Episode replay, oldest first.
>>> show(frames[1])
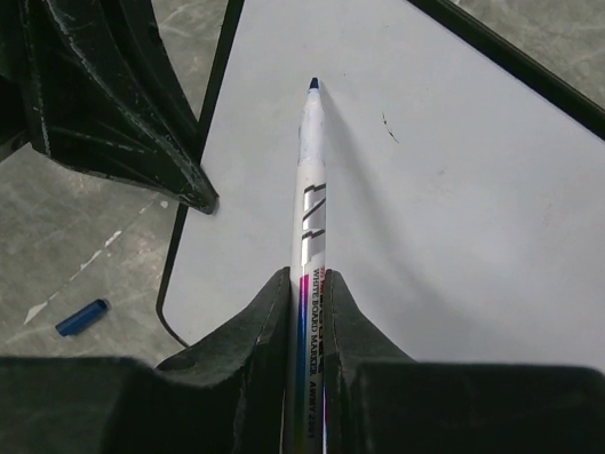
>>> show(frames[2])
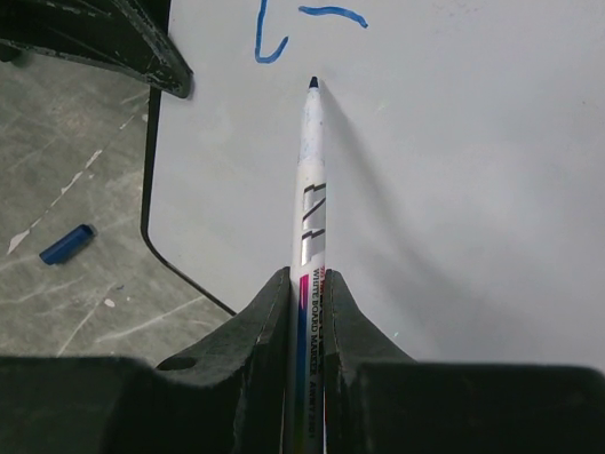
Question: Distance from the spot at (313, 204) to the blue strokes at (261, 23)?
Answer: 2.8 inches

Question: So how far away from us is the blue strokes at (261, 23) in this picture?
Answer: 6.2 inches

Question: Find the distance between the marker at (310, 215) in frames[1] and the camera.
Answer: 5.2 inches

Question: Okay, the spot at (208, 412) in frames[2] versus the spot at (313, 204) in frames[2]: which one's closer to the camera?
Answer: The spot at (208, 412) in frames[2]

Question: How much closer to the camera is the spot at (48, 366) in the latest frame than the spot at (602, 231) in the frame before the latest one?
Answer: 4.1 inches

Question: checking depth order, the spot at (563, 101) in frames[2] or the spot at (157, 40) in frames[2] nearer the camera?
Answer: The spot at (563, 101) in frames[2]

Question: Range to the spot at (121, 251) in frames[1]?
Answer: 14.9 inches

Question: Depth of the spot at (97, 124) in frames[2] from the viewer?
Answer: 13.5 inches

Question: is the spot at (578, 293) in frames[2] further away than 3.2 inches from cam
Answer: Yes

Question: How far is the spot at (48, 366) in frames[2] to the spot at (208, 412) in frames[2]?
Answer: 0.7 inches

